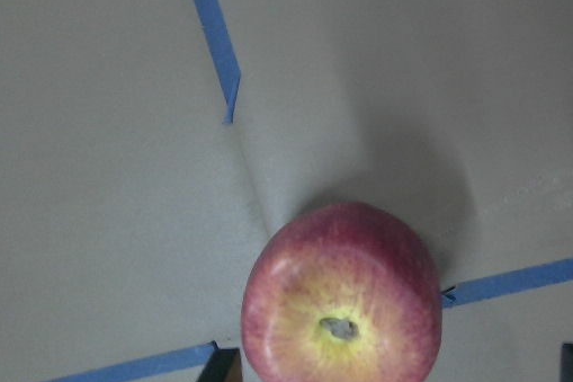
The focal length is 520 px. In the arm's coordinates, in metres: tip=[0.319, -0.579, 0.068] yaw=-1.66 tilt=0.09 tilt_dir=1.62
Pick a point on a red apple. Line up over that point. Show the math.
Red apple: pixel (342, 307)
Spot straight below the gripper: (398, 347)
Error right in the image ≈ -0.017 m
Error up in the image ≈ 0.014 m
Image right, in the arm's axes = (cos(yaw), sin(yaw)) = (cos(-1.66), sin(-1.66)) = (-0.089, -0.996)
Image up, in the arm's axes = (-sin(yaw), cos(yaw)) = (0.996, -0.089)
Move = error right * image right + error up * image up = -0.017 * (-0.089, -0.996) + 0.014 * (0.996, -0.089) = (0.015, 0.016) m
Goal = tip + move = (0.319, -0.579) + (0.015, 0.016) = (0.334, -0.563) m
Distance to move = sqrt(0.015^2 + 0.016^2) = 0.022 m
Lined up already (within 0.02 m)? 0.022 >= 0.02, so no
